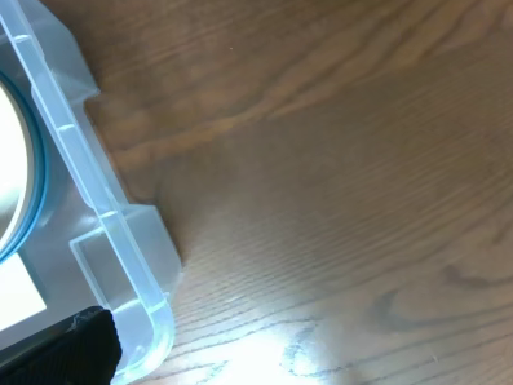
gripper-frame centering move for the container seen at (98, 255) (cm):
left: 17.7, down: 11.8
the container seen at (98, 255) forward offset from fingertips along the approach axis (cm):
21.9
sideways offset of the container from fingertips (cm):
left: 17.7
